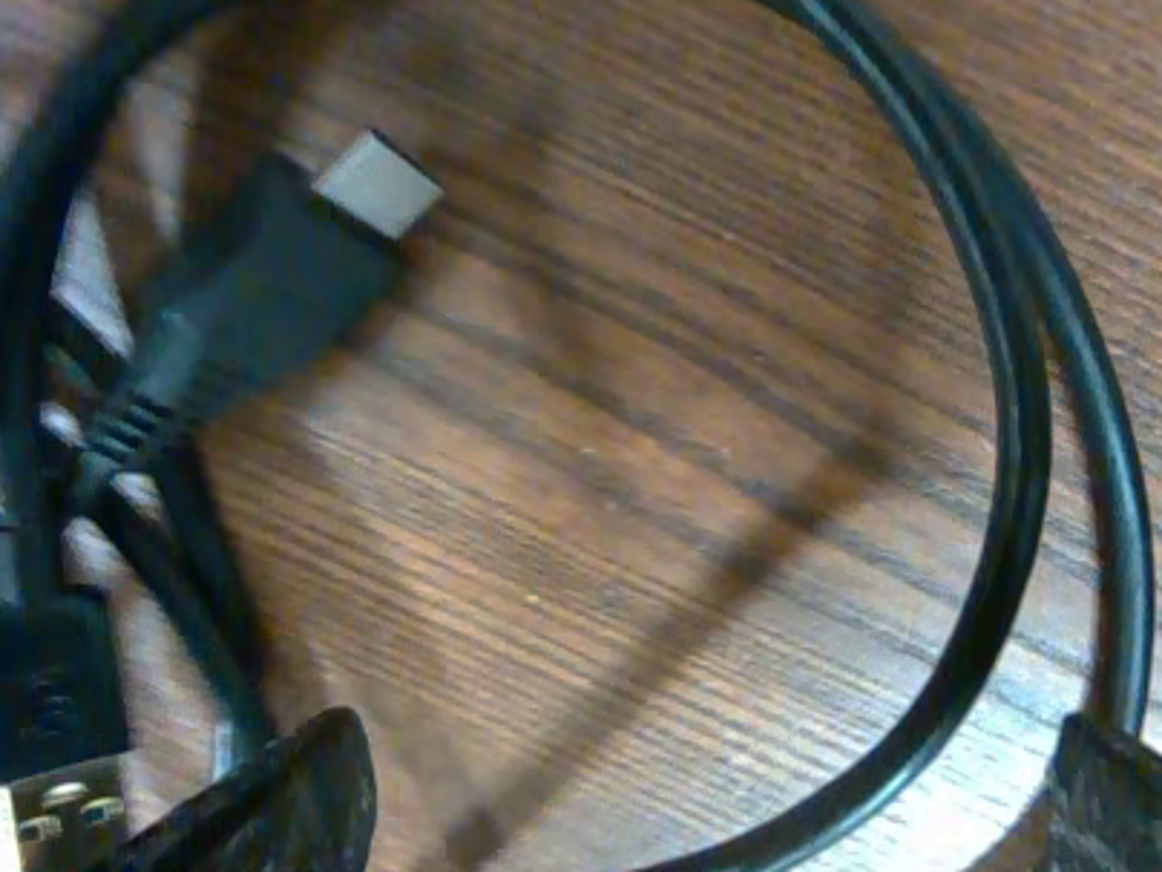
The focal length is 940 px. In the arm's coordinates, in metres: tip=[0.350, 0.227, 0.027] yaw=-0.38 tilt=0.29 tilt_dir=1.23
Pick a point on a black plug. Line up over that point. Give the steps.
Black plug: pixel (291, 263)
Going straight down, the gripper lands at: (716, 628)
Offset right in the picture ≈ -0.050 m
Offset up in the picture ≈ 0.050 m
Picture right, in the arm's axes = (cos(yaw), sin(yaw)) = (cos(-0.38), sin(-0.38)) = (0.929, -0.371)
Picture up, in the arm's axes = (-sin(yaw), cos(yaw)) = (0.371, 0.929)
Move = offset right · picture right + offset up · picture up = -0.050 · (0.929, -0.371) + 0.050 · (0.371, 0.929) = (-0.028, 0.065) m
Goal = tip + move = (0.350, 0.227) + (-0.028, 0.065) = (0.322, 0.292) m
Length of the move = √((-0.028)² + 0.065²) = 0.071 m
Lined up before moving (within 0.02 m)? 0.071 ≥ 0.02, so no
